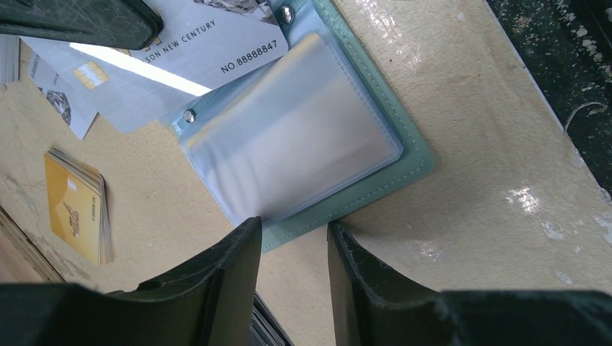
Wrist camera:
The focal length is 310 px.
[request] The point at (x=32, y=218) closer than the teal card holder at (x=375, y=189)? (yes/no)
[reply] No
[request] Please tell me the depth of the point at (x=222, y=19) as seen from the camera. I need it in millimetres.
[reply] 111 millimetres
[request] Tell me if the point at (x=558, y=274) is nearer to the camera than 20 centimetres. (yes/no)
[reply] Yes
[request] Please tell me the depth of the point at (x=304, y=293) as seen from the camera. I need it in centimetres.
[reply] 17.9 centimetres
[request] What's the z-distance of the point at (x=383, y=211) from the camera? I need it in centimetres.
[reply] 13.7 centimetres
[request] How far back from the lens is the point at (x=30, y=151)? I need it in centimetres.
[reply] 24.0 centimetres
